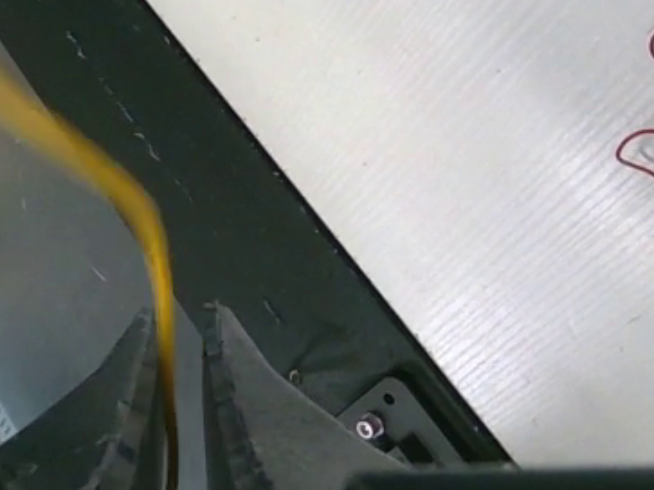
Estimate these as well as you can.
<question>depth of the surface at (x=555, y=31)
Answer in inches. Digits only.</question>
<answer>12</answer>
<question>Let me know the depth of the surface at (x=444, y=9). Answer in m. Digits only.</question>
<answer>0.33</answer>
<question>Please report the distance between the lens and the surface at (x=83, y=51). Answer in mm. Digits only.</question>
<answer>490</answer>
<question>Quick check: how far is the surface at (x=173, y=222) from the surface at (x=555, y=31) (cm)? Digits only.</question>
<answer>26</answer>
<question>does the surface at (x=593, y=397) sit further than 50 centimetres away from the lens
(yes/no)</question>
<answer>No</answer>
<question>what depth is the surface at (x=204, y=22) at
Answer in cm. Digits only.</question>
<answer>42</answer>
